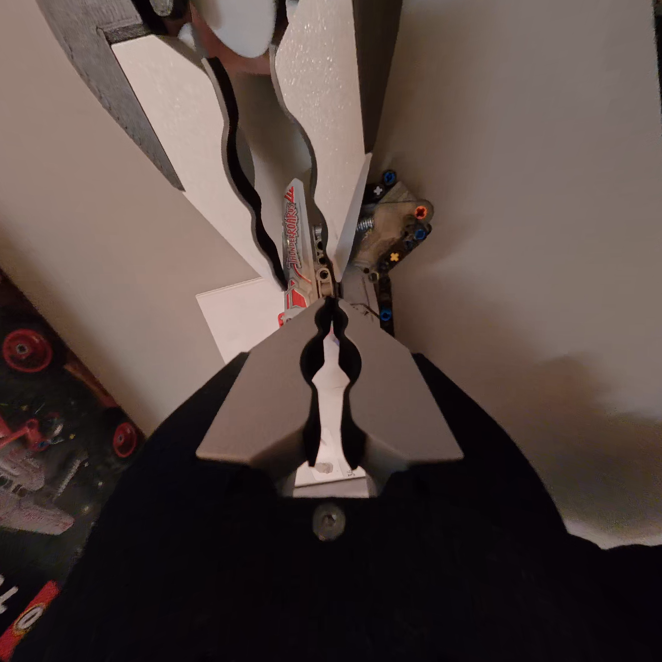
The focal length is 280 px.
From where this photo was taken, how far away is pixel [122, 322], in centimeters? 21.8 centimeters
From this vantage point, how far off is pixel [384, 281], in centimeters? 16.2 centimeters
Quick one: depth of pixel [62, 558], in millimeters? 175 millimeters
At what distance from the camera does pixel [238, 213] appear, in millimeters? 115 millimeters
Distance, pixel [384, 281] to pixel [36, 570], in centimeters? 26.6 centimeters
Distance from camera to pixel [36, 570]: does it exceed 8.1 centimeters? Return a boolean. true
